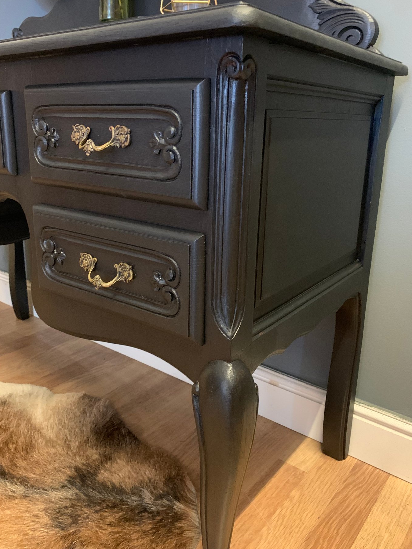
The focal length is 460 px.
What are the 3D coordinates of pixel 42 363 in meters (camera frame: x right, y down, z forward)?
(-0.56, 0.30, 1.56)

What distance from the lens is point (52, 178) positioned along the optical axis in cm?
72

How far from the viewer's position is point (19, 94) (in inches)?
29.3

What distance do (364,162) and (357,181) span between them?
0.16 feet

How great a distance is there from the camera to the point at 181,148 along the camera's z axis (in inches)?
21.9

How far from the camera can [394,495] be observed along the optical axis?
1035mm

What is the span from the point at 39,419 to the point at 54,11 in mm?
1137

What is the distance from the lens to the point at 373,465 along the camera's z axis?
1120mm

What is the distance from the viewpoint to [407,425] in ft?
3.46

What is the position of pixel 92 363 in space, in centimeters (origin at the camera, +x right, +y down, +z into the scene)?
(-39, 30, 157)

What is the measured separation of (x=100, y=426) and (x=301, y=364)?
1.80ft

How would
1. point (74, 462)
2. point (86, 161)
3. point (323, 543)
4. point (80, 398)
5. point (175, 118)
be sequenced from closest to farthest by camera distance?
point (175, 118) < point (86, 161) < point (323, 543) < point (74, 462) < point (80, 398)

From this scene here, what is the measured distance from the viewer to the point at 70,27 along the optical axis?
4.12ft

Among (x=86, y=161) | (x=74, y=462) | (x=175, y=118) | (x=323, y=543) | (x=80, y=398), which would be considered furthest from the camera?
(x=80, y=398)

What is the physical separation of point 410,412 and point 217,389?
2.15 ft

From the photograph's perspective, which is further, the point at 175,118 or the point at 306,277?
the point at 306,277

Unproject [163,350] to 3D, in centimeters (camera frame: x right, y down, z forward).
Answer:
(-6, 11, 69)

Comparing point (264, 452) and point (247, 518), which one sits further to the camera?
point (264, 452)

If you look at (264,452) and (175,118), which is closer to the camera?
(175,118)

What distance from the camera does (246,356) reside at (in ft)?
2.07

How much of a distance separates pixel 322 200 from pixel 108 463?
77cm

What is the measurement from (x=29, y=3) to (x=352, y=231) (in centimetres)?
130

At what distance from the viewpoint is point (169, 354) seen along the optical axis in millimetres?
681
